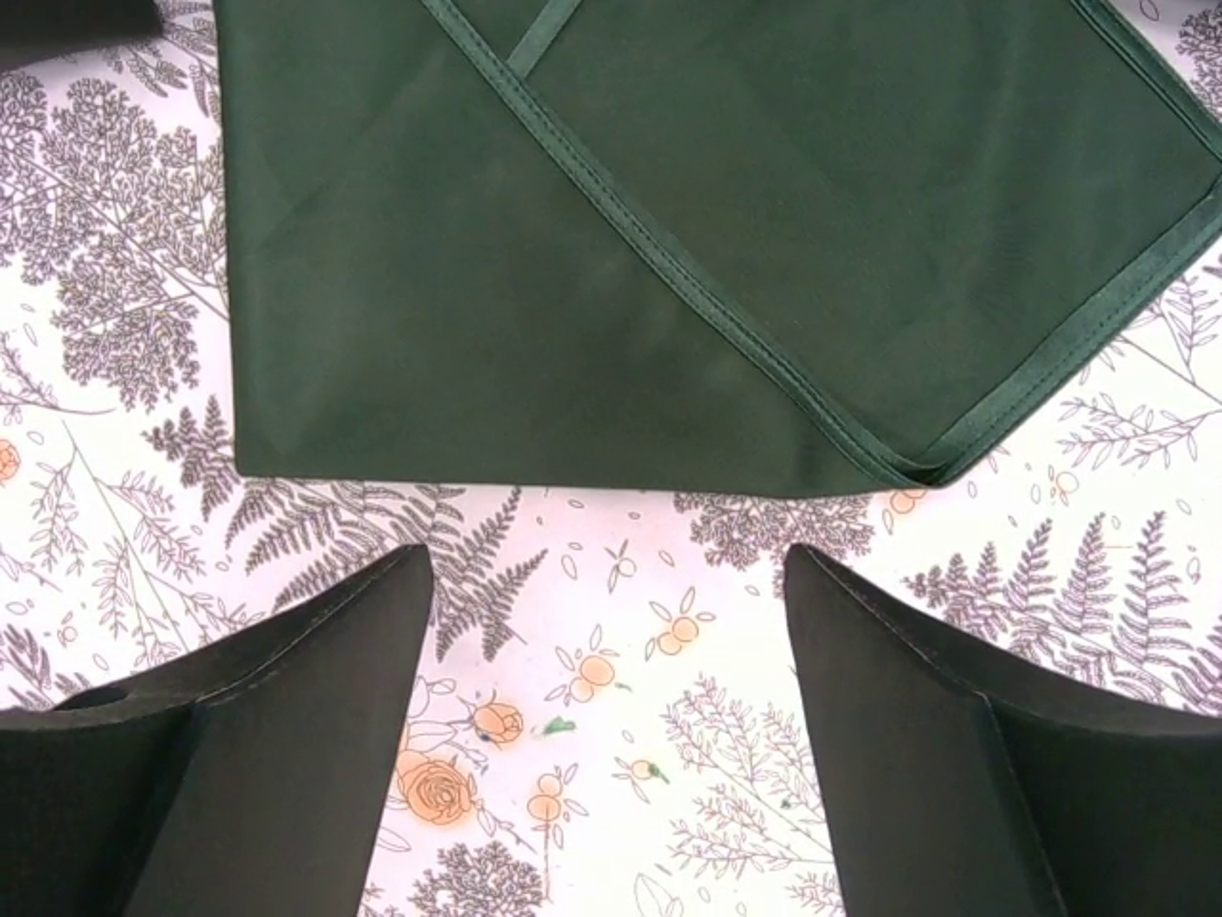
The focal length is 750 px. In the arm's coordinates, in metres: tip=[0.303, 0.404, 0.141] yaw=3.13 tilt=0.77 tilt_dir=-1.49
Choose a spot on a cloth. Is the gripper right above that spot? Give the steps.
Cloth: pixel (608, 688)
Where the gripper would land: (638, 485)
Error right in the picture ≈ -0.011 m
Error up in the picture ≈ -0.077 m
Picture right, in the arm's axes = (cos(yaw), sin(yaw)) = (cos(3.13), sin(3.13)) = (-1.000, 0.012)
Picture up, in the arm's axes = (-sin(yaw), cos(yaw)) = (-0.012, -1.000)
Move = error right × picture right + error up × picture up = -0.011 × (-1.000, 0.012) + (-0.077) × (-0.012, -1.000) = (0.012, 0.077) m
Goal = tip + move = (0.303, 0.404) + (0.012, 0.077) = (0.315, 0.481) m
Length of the move = √(0.012² + 0.077²) = 0.078 m
Lined up (within 0.02 m)? 0.078 ≥ 0.02, so no
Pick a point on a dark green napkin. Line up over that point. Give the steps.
Dark green napkin: pixel (745, 247)
Where the gripper would land: (638, 485)
Error right in the picture ≈ 0.036 m
Error up in the picture ≈ 0.082 m
Picture right, in the arm's axes = (cos(yaw), sin(yaw)) = (cos(3.13), sin(3.13)) = (-1.000, 0.012)
Picture up, in the arm's axes = (-sin(yaw), cos(yaw)) = (-0.012, -1.000)
Move = error right × picture right + error up × picture up = 0.036 × (-1.000, 0.012) + 0.082 × (-0.012, -1.000) = (-0.037, -0.082) m
Goal = tip + move = (0.303, 0.404) + (-0.037, -0.082) = (0.266, 0.322) m
Length of the move = √((-0.037)² + (-0.082)²) = 0.090 m
Lined up to begin with (within 0.02 m)? 0.090 ≥ 0.02, so no
